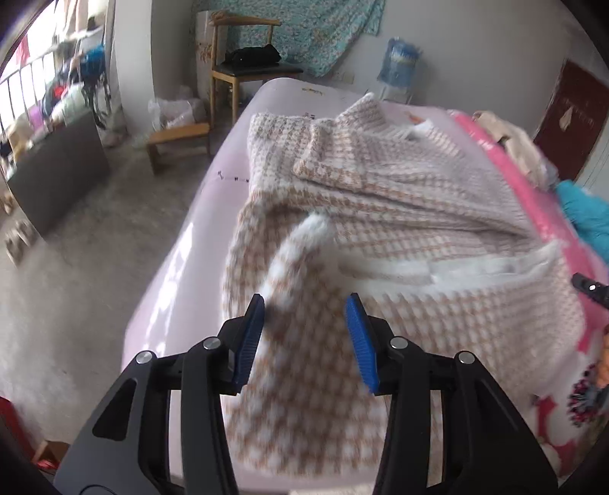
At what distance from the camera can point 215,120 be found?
46.82 inches

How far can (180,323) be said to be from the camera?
149 mm

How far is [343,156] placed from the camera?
245 mm

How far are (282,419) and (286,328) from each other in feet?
0.175

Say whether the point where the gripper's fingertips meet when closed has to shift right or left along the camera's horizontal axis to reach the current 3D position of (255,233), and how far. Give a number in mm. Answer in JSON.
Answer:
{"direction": "left", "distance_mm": 36}

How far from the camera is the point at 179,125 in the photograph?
3.147 ft

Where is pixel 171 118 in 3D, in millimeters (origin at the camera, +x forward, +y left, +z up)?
(1018, 748, 706)

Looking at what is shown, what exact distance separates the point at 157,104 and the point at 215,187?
3.948 feet

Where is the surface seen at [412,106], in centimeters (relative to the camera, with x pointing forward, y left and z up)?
(56.4, -32.4, 41.8)

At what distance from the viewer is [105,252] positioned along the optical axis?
624mm

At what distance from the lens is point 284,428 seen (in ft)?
0.321

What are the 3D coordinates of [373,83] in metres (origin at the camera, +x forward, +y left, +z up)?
(1.383, -0.511, 1.198)

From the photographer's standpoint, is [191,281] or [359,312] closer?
[359,312]

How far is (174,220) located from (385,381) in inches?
34.18

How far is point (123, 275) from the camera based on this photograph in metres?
0.597

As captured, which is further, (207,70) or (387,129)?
(207,70)

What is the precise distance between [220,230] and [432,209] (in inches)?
8.39

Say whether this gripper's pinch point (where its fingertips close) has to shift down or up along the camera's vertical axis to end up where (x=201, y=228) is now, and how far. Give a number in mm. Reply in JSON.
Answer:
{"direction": "up", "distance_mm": 50}

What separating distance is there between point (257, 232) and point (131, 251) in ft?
2.456

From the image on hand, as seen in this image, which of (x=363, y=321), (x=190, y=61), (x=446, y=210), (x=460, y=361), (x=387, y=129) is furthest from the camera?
(x=190, y=61)

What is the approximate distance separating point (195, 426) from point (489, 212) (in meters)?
0.323

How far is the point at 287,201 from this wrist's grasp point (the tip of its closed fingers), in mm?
97

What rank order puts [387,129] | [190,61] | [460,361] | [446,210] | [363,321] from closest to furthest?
[460,361]
[363,321]
[446,210]
[387,129]
[190,61]

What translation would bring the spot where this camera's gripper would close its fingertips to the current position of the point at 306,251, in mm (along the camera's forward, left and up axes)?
(11, -1, 31)

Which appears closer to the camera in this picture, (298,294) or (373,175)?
(298,294)

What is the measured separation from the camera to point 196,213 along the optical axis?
212 mm

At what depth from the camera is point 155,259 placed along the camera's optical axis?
2.151 ft
